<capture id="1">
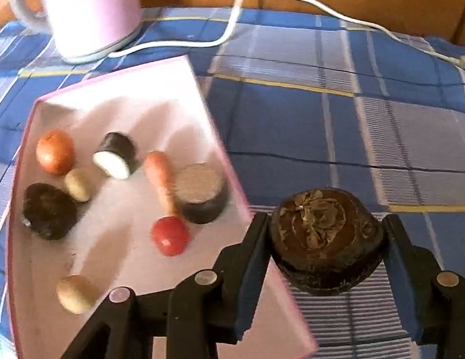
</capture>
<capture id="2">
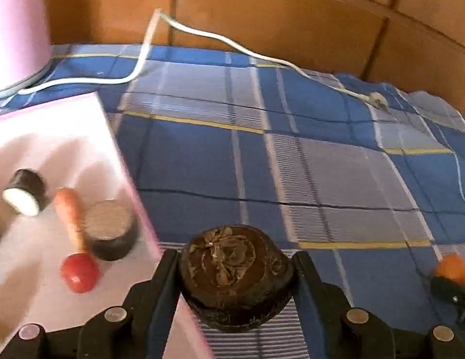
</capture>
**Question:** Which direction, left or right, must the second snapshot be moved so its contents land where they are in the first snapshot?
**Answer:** right

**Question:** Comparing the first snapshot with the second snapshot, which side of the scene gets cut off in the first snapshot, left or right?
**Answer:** right

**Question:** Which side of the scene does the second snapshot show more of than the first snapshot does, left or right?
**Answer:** right

